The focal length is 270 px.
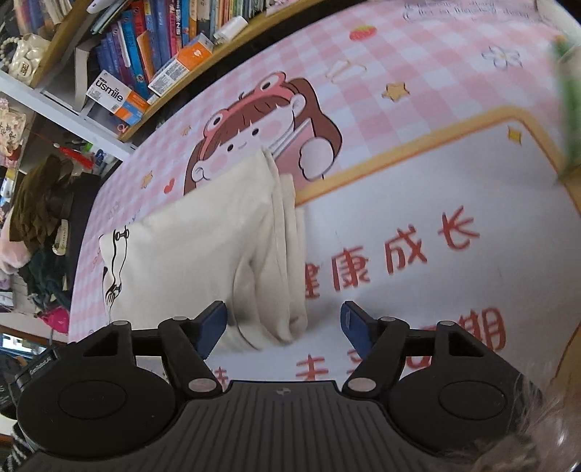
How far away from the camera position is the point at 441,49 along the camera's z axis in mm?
180

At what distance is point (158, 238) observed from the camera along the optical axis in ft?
0.786

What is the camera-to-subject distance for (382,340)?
7.8cm

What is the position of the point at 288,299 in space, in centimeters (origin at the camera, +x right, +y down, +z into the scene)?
(0.4, 3.5, 16.5)

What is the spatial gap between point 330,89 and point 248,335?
23.5 cm

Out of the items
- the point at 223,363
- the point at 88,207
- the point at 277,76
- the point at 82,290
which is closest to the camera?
the point at 223,363

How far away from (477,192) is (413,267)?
0.214ft

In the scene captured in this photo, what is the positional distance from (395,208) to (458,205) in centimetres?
4.2

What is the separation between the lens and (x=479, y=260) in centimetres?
12.5

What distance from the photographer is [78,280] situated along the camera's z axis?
1.661ft

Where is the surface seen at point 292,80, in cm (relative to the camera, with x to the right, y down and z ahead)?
(1.2, -19.4, 28.2)

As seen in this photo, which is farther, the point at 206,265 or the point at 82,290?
the point at 82,290

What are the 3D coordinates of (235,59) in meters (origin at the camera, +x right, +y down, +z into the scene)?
(-0.086, -0.335, 0.409)

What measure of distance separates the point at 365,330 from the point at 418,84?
0.209 metres

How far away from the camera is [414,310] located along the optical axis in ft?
0.454

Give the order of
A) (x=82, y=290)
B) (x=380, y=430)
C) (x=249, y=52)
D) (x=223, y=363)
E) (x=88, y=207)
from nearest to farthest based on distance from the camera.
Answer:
(x=380, y=430) < (x=223, y=363) < (x=249, y=52) < (x=82, y=290) < (x=88, y=207)

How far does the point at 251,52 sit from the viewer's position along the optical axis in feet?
1.293

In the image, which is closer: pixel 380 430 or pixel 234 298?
pixel 380 430

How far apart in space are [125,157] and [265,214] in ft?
1.810

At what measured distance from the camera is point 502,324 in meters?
0.106

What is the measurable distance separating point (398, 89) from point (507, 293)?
18.4 cm

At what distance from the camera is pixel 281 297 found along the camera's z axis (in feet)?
0.531

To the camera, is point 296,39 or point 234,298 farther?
point 296,39
